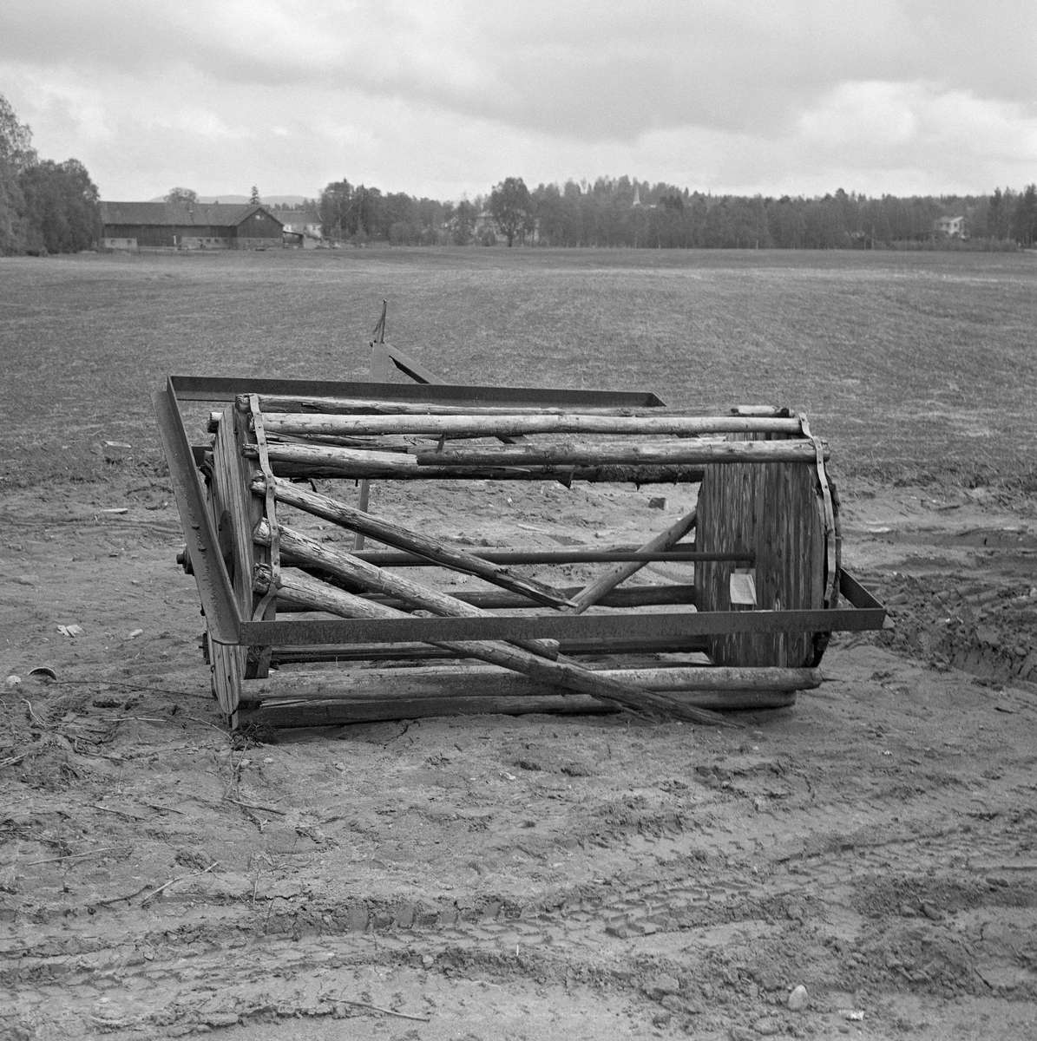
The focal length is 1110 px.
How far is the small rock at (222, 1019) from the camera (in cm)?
291.2
